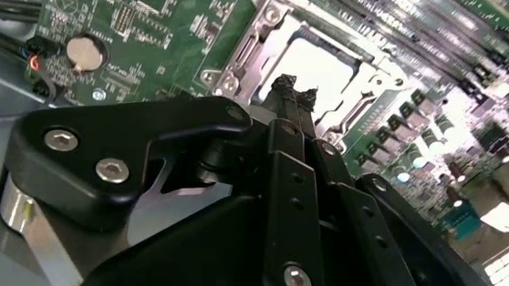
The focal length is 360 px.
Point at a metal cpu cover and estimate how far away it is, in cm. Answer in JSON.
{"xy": [281, 44], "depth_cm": 19.1}
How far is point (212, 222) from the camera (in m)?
0.076
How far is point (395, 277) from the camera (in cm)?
7.3
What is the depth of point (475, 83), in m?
0.196
